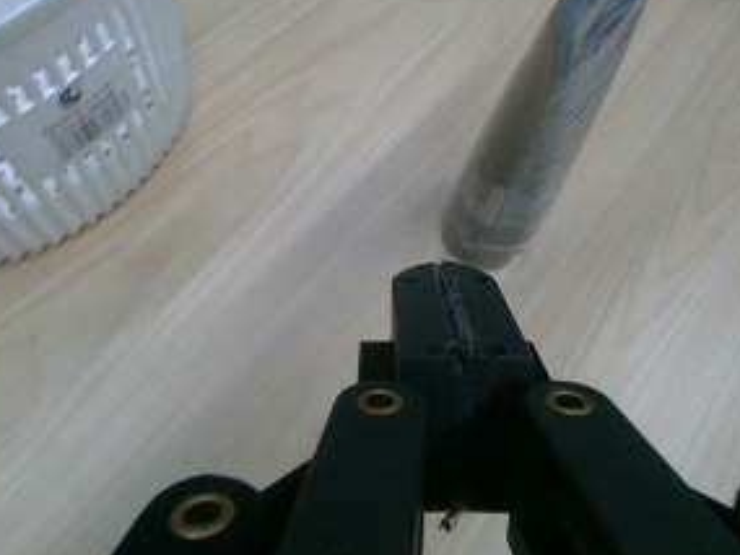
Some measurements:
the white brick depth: Not in view.
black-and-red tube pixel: Not found.
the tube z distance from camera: 6.7 in.
